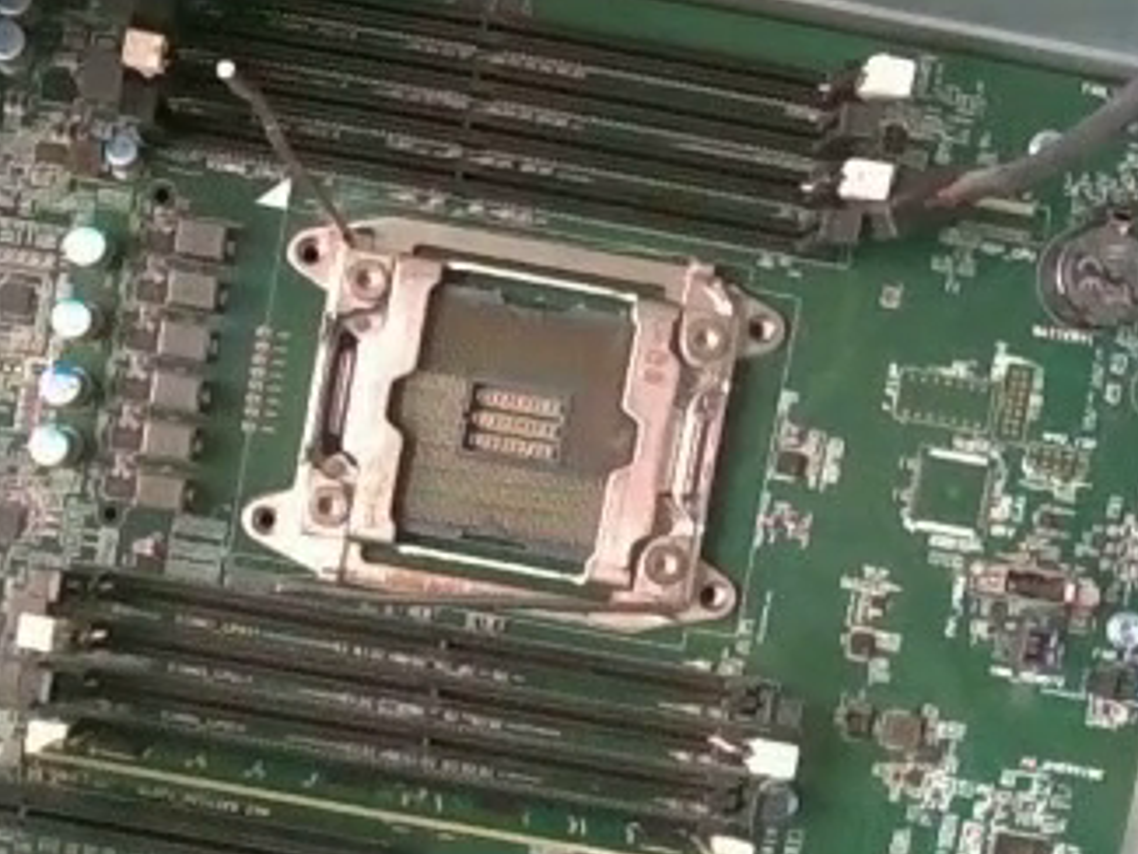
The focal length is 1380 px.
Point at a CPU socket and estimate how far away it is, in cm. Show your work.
Location: (516, 390)
Edge pixels: (313, 395), (715, 455)
Size in pixels = √((715 - 313)² + (455 - 395)²) = 406 px
True size ≈ 8.3 cm
Depth = focal length × true size / size in pixels = 1380 × 8.3 / 406 = 28.2 cm
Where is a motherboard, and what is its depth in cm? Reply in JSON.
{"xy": [425, 467], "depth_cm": 28.5}
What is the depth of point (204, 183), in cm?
28.5
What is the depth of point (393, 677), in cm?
28.8
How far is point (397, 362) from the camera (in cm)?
28.1
